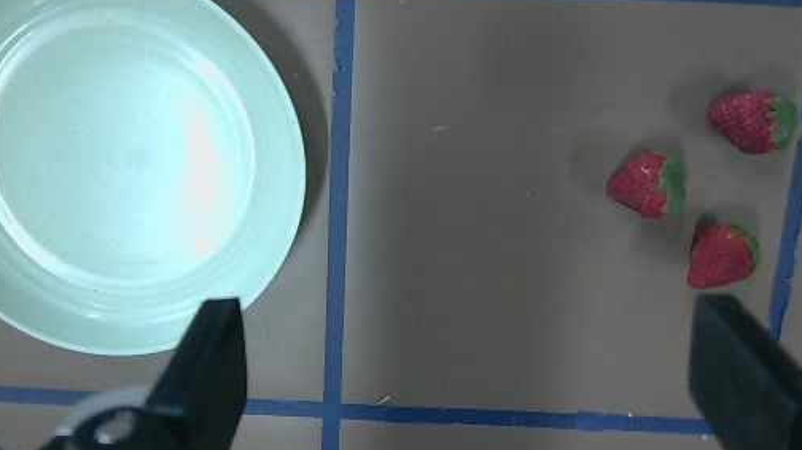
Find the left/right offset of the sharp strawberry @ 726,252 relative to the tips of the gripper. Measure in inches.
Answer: right by 5.4 in
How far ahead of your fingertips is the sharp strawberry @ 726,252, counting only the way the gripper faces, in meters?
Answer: 0.201 m
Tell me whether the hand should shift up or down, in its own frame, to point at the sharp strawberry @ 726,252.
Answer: down
